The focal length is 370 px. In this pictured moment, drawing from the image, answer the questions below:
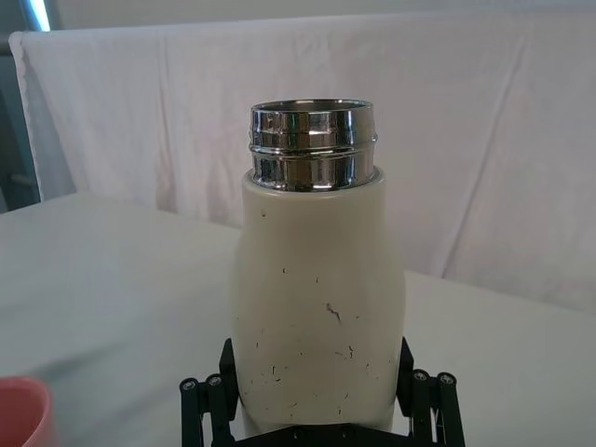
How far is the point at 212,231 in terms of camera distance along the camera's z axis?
59.6 centimetres

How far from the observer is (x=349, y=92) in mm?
495

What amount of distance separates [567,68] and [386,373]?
1.349 feet

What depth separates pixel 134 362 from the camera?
328 mm

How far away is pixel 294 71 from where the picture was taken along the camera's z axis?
1.721 ft

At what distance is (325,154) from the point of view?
110mm

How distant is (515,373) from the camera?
0.321 meters

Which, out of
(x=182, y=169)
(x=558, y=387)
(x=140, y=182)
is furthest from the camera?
(x=140, y=182)

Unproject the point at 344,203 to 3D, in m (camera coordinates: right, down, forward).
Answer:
(0.013, -0.008, 0.114)

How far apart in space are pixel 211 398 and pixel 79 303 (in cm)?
34.0

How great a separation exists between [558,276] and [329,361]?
0.449 meters

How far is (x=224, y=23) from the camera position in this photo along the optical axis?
0.562 meters

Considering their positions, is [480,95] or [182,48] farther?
[182,48]

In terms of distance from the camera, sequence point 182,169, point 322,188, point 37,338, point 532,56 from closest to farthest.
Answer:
point 322,188
point 37,338
point 532,56
point 182,169

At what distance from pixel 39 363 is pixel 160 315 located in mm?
110

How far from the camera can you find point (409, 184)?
1.621 feet

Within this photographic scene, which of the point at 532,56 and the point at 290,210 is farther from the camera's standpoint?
the point at 532,56

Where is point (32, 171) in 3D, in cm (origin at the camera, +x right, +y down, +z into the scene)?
(-76.8, -16.5, 103.7)

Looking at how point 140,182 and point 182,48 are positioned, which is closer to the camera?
point 182,48

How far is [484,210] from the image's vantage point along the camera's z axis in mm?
462

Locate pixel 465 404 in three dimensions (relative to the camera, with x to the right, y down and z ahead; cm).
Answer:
(13.1, 14.0, 29.1)

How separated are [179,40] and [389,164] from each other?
0.405 m

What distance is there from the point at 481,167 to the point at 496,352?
0.221 meters
